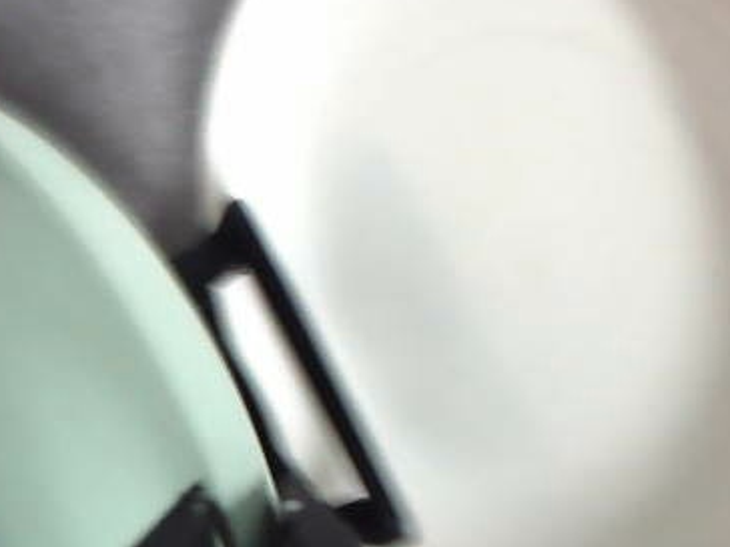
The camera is 31.9 cm above the work surface.
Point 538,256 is 10.9 cm above the work surface.
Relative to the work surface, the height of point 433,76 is 10.9 cm.
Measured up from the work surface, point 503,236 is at 10.2 cm.
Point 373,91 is 9.0 cm above the work surface.
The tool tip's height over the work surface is 18.4 cm.
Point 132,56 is 0.0 cm above the work surface.
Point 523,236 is 10.8 cm above the work surface.
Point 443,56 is 11.5 cm above the work surface.
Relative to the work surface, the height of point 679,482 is 12.3 cm.
